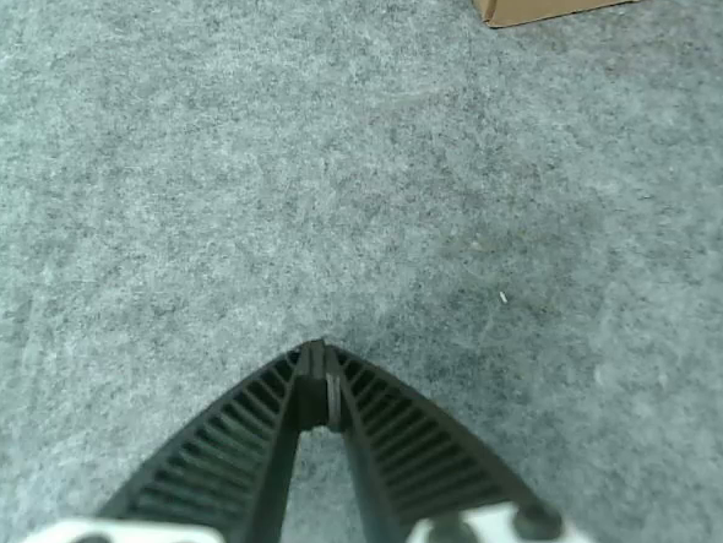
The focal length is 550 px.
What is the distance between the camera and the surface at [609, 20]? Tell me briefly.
22.6 cm, roughly.
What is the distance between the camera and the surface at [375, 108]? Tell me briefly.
20.5 cm, roughly.
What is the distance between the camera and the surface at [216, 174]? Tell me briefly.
19.2 cm, roughly.
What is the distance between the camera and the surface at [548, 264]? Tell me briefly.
18.5 cm, roughly.
